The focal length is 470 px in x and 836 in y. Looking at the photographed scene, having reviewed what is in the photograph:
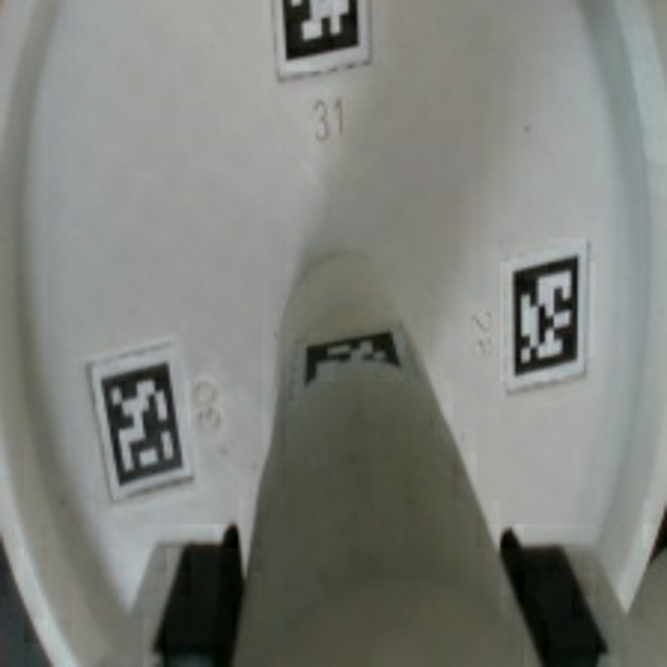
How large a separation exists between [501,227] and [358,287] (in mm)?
46

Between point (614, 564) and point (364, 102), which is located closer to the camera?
point (364, 102)

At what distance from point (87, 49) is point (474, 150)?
4.12 inches

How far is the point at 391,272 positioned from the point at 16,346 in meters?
0.106

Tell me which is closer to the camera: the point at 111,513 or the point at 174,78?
the point at 174,78

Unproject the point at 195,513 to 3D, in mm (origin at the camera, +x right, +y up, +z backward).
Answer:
(-45, -33, -149)

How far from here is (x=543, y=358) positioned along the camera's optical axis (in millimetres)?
147

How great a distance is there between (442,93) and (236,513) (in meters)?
0.095

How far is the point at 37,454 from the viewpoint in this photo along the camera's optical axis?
136 millimetres

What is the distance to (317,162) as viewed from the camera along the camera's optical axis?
0.131m

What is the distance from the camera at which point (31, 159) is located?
12.4cm

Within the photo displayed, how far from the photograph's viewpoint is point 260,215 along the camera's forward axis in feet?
0.436

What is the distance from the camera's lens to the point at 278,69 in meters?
0.126

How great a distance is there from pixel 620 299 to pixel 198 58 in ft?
0.424

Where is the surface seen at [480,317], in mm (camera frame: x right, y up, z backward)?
(43, 2, -143)

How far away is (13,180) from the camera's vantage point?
4.84 inches

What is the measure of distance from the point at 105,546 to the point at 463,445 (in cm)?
11.4

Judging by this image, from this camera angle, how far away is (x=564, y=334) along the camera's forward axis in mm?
145

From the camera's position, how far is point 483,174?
135mm

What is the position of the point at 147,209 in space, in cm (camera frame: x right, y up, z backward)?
(-5.3, 1.8, -13.1)
